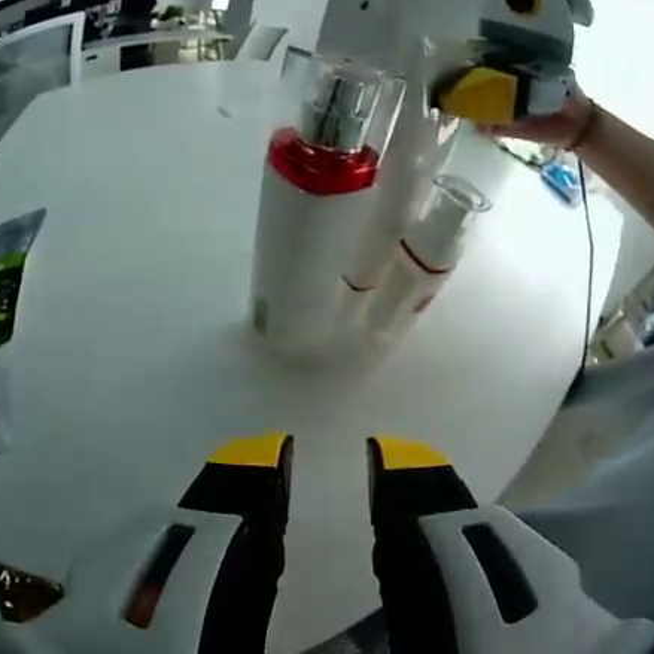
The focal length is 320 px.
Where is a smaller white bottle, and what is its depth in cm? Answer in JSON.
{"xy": [428, 252], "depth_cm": 14.9}
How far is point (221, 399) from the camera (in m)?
0.168
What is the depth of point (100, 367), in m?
0.158
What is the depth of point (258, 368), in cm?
18.5
